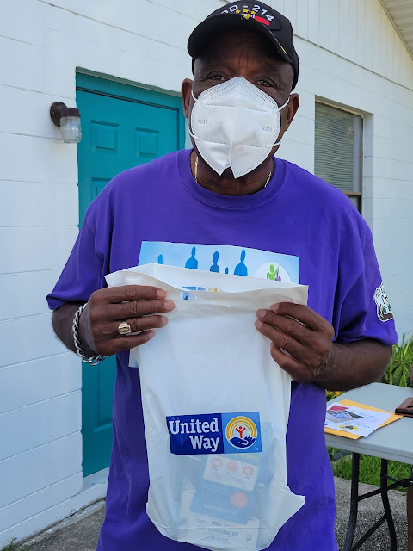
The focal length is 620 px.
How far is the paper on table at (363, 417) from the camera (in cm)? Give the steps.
Endpoints: (328, 405), (399, 419)
Actual span ≈ 31.9 cm
Apparent span = √((399 - 328)² + (419 - 405)²) = 72 px
Distance = focal length × actual span / apparent span = 620 × 31.9 / 72 = 274.7 cm
